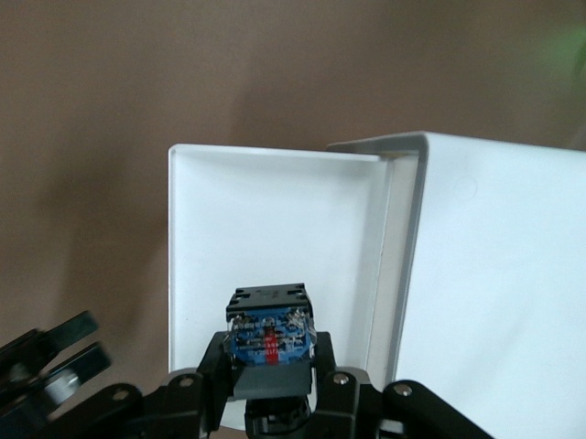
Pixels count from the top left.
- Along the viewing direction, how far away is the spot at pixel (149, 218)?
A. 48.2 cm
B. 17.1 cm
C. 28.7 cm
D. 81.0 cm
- A
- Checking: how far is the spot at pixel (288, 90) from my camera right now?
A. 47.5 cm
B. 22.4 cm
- A
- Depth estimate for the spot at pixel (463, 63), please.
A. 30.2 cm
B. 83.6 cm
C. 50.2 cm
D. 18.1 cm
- C
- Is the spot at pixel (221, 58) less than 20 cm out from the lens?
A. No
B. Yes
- A
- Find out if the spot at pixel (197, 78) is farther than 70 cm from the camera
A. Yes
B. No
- B
